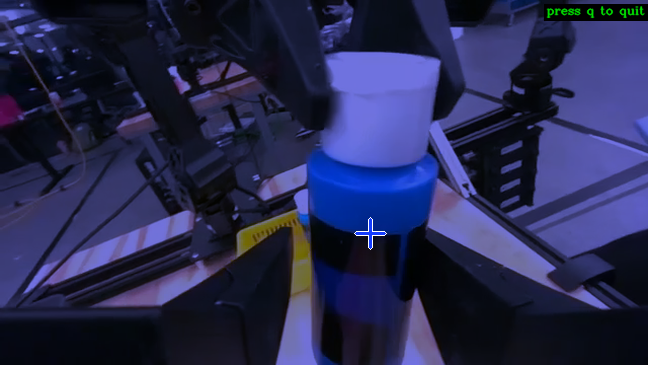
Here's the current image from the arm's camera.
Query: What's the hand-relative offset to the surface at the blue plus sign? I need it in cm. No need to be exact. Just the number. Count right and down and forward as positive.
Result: [0, -2, -3]
